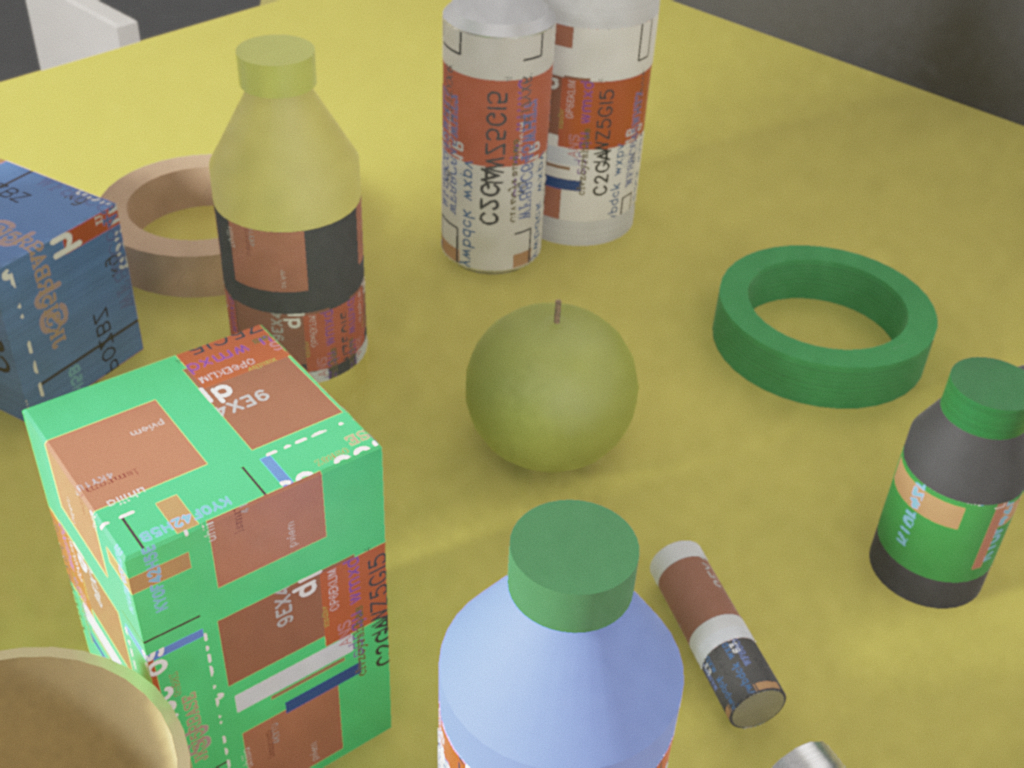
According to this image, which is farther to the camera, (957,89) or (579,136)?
(957,89)

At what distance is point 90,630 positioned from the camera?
14.47 inches

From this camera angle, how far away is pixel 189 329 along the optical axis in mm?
566

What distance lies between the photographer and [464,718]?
0.926 feet

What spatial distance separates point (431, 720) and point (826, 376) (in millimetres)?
243

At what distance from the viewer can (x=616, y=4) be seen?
559 millimetres

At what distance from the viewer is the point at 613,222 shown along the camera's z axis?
0.639 meters

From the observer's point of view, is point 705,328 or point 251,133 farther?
point 705,328

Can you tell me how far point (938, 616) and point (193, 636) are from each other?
28.0cm

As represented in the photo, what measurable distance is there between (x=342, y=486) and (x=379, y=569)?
0.132 feet

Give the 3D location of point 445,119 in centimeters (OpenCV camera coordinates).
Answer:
(-3.2, -12.9, 57.4)

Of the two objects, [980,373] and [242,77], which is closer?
[980,373]

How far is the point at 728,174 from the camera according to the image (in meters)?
0.712

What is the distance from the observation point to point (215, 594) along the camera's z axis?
307 mm

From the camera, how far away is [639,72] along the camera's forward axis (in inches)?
23.26

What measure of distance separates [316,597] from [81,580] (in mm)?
72

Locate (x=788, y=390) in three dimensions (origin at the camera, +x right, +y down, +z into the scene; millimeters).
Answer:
(127, 3, 540)
